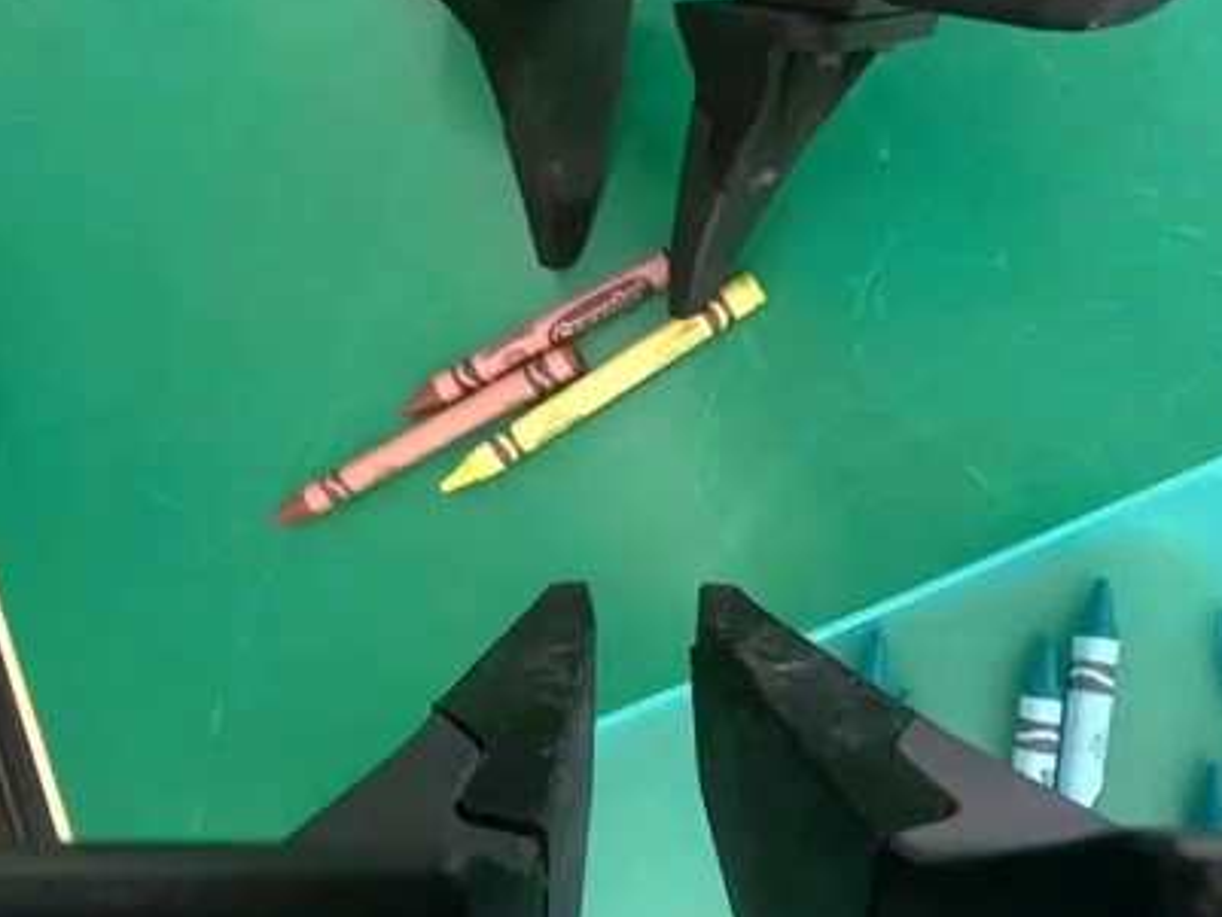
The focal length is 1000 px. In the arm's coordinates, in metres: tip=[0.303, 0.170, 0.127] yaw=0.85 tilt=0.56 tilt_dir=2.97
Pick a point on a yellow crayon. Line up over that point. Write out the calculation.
Yellow crayon: at (665, 345)
Spot straight below the gripper: (784, 608)
Offset right in the image ≈ -0.026 m
Offset up in the image ≈ 0.062 m
Image right, in the arm's axes = (cos(yaw), sin(yaw)) = (cos(0.85), sin(0.85)) = (0.660, 0.751)
Image up, in the arm's axes = (-sin(yaw), cos(yaw)) = (-0.751, 0.660)
Move = offset right × image right + offset up × image up = -0.026 × (0.660, 0.751) + 0.062 × (-0.751, 0.660) = (-0.064, 0.021) m
New position = tip + move = (0.303, 0.170) + (-0.064, 0.021) = (0.239, 0.191) m
Length of the move = √((-0.064)² + 0.021²) = 0.067 m
Lined up already (within 0.02 m)? 0.067 ≥ 0.02, so no
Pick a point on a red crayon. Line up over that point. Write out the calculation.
Red crayon: at (623, 290)
Spot straight below the gripper: (784, 608)
Offset right in the image ≈ -0.036 m
Offset up in the image ≈ 0.076 m
Image right, in the arm's axes = (cos(yaw), sin(yaw)) = (cos(0.85), sin(0.85)) = (0.660, 0.751)
Image up, in the arm's axes = (-sin(yaw), cos(yaw)) = (-0.751, 0.660)
Move = offset right × image right + offset up × image up = -0.036 × (0.660, 0.751) + 0.076 × (-0.751, 0.660) = (-0.081, 0.023) m
New position = tip + move = (0.303, 0.170) + (-0.081, 0.023) = (0.222, 0.193) m
Length of the move = √((-0.081)² + 0.023²) = 0.084 m
Lined up already (within 0.02 m)? 0.084 ≥ 0.02, so no
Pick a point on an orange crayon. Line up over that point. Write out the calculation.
Orange crayon: at (556, 370)
Spot straight below the gripper: (784, 608)
Offset right in the image ≈ -0.054 m
Offset up in the image ≈ 0.058 m
Image right, in the arm's axes = (cos(yaw), sin(yaw)) = (cos(0.85), sin(0.85)) = (0.660, 0.751)
Image up, in the arm's axes = (-sin(yaw), cos(yaw)) = (-0.751, 0.660)
Move = offset right × image right + offset up × image up = -0.054 × (0.660, 0.751) + 0.058 × (-0.751, 0.660) = (-0.079, -0.002) m
New position = tip + move = (0.303, 0.170) + (-0.079, -0.002) = (0.224, 0.168) m
Length of the move = √((-0.079)² + (-0.002)²) = 0.079 m
Lined up already (within 0.02 m)? 0.079 ≥ 0.02, so no
